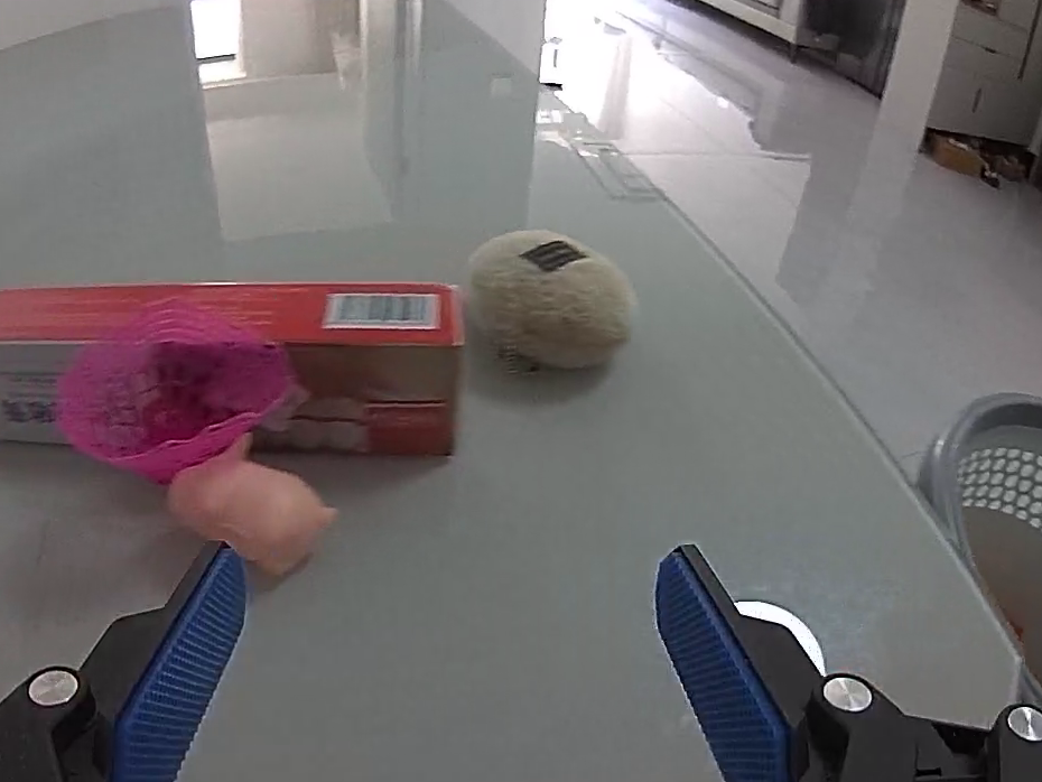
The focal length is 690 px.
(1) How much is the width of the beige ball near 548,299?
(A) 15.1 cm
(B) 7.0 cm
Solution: (B) 7.0 cm
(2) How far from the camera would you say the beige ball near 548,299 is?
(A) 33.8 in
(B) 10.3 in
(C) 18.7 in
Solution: (B) 10.3 in
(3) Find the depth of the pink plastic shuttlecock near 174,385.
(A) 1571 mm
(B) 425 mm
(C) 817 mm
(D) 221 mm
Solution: (D) 221 mm
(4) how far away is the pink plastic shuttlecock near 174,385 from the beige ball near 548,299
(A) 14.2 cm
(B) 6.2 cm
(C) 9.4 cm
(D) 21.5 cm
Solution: (A) 14.2 cm
